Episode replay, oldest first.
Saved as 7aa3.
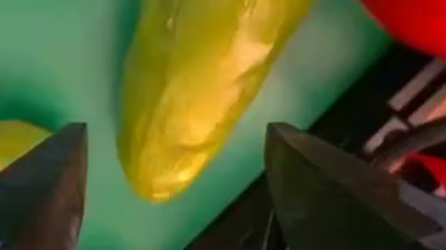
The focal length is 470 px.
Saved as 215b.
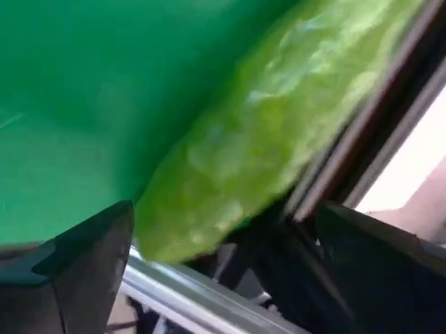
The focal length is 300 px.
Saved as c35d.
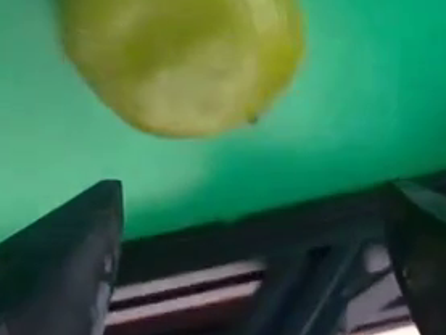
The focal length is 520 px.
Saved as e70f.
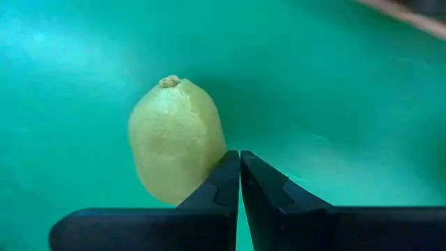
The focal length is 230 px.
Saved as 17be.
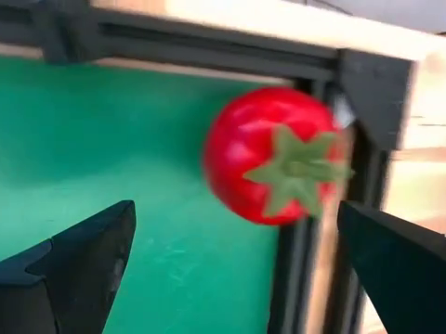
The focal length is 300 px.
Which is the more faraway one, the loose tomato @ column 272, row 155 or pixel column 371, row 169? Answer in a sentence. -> Pixel column 371, row 169 is further away.
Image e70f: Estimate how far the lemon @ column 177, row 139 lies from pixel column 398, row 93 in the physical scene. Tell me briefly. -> About 0.121 metres, straight-line.
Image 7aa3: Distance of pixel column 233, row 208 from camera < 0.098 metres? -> No
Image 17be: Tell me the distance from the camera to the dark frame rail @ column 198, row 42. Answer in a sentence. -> Its depth is about 0.176 metres.
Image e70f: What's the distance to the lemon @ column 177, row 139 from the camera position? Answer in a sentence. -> The lemon @ column 177, row 139 sits about 0.103 metres away.
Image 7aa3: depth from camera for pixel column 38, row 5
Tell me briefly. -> 0.150 metres.
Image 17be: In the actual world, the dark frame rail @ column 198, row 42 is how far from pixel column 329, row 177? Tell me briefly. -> Looks like 0.106 metres.
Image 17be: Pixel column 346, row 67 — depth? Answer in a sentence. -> The camera is 0.209 metres from pixel column 346, row 67.
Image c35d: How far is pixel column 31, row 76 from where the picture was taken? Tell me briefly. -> Roughly 0.139 metres from the viewpoint.
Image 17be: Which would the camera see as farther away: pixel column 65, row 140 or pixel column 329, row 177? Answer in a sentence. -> It's pixel column 65, row 140.
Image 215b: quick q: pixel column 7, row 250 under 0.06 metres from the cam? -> No
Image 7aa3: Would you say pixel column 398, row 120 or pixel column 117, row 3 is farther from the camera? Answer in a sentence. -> The more distant is pixel column 398, row 120.
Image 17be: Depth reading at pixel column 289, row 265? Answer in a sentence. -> It's roughly 0.230 metres from the lens.
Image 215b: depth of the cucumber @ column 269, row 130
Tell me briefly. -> Close to 0.118 metres.
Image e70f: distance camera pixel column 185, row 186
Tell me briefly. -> 0.107 metres, roughly.
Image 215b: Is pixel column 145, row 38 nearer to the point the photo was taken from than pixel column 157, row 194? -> Yes
